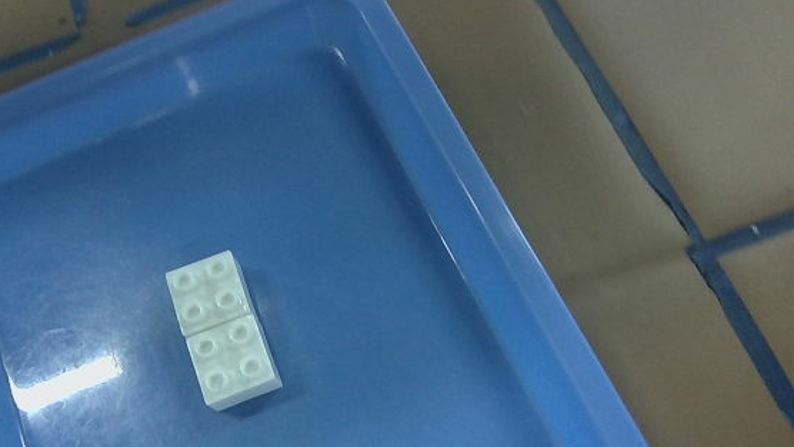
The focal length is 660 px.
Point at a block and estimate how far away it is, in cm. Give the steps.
Pixel: (230, 356)
Opposite edges: (218, 326), (245, 398)
Size in the image = √((245 − 218)² + (398 − 326)²) = 77 px
Real size ≈ 3.4 cm
Depth = focal length × real size ÷ size in the image = 660 × 3.4 ÷ 77 = 29.1 cm
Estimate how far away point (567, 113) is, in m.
0.327
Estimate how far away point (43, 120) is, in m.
0.329
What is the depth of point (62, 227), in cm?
33.4
